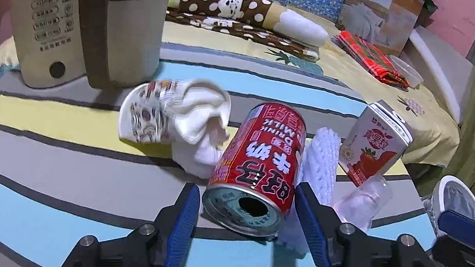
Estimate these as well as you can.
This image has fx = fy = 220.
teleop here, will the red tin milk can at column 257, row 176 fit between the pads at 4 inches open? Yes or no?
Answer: yes
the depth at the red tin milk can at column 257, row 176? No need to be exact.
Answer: 10 centimetres
